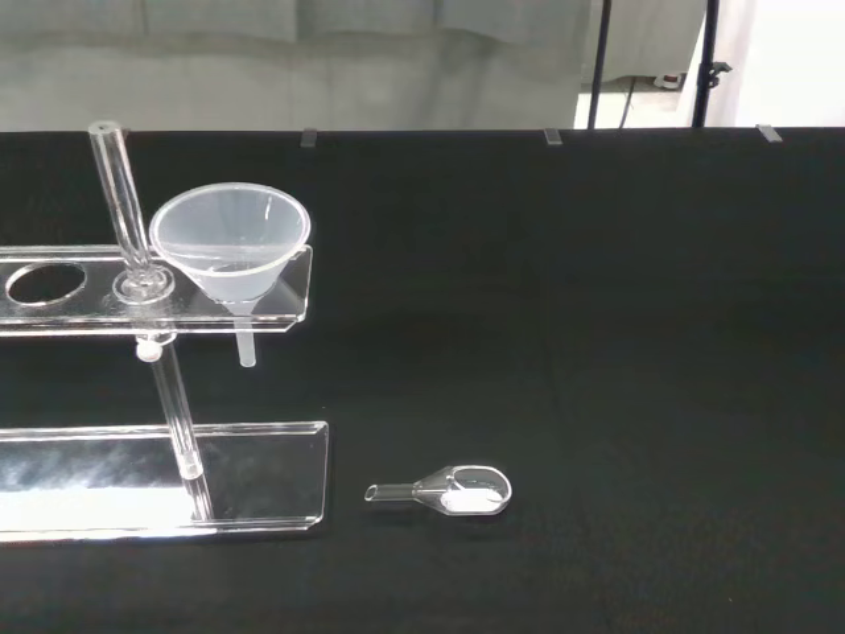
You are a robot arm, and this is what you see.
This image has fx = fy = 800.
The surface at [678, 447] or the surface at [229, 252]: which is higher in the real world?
The surface at [229, 252]
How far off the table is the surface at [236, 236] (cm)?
20.2 cm
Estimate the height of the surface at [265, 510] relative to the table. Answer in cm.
0.0 cm
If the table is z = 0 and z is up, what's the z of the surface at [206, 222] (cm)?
21.2 cm
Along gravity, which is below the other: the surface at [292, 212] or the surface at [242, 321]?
The surface at [242, 321]
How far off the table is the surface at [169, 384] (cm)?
10.5 cm
